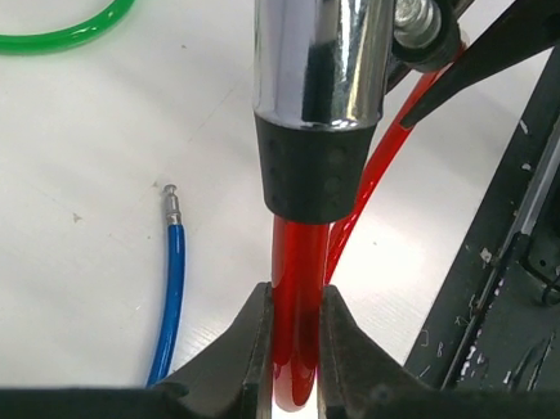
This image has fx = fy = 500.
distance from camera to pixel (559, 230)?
It's roughly 445 mm from the lens.

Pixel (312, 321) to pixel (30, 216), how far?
Around 305 mm, point to point.

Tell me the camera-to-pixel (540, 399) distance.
It's about 33 mm away.

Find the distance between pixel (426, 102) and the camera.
Somewhere near 191 mm.

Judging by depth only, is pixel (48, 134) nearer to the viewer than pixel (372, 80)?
no

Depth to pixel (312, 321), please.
121 mm, roughly.

